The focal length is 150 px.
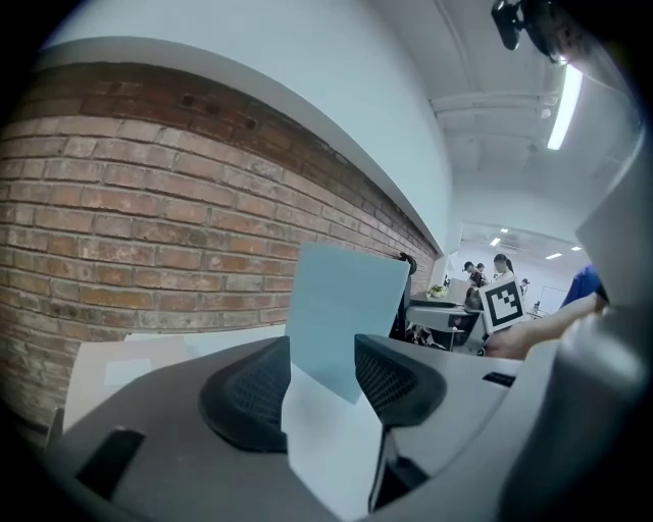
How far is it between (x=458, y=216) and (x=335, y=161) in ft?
9.368

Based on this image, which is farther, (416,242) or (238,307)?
(416,242)

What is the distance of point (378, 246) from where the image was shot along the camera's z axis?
0.897m

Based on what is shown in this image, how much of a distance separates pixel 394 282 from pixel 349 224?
49.6 cm

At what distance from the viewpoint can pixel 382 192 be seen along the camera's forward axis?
817 millimetres

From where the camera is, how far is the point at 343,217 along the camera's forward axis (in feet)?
2.149

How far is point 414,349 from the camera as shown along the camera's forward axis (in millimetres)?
65

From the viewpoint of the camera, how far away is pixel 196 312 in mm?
351

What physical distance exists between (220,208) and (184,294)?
250 millimetres

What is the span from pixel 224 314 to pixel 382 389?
48.3cm

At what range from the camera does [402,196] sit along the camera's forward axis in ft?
2.389

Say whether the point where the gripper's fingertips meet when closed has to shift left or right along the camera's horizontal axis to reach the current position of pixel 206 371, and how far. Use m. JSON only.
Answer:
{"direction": "left", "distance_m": 0.054}

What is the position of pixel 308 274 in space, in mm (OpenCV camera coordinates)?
(-31, 28, 336)

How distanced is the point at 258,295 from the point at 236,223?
0.765 feet

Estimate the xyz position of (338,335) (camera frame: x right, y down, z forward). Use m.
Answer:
(0.031, 0.149, 0.290)

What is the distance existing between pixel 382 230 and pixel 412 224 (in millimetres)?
583

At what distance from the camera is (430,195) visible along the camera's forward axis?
3.503 ft

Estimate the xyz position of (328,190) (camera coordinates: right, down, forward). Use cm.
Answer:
(2.1, -28.1, 56.8)

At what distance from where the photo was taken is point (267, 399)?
0.217 ft

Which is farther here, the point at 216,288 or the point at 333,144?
the point at 333,144

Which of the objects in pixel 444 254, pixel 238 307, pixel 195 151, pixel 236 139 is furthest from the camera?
pixel 444 254

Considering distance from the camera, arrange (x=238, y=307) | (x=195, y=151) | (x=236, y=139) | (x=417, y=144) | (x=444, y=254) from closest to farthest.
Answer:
(x=195, y=151)
(x=236, y=139)
(x=238, y=307)
(x=417, y=144)
(x=444, y=254)

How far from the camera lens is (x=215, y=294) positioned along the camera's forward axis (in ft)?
1.256

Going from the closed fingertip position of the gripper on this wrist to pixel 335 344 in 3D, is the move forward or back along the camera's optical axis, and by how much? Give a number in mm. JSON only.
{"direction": "forward", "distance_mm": 183}

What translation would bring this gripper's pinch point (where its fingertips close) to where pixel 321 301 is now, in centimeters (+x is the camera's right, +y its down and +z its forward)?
(-0.9, 2.8, 20.3)

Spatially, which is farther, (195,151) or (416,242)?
(416,242)

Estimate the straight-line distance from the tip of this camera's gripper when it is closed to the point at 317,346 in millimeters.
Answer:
245
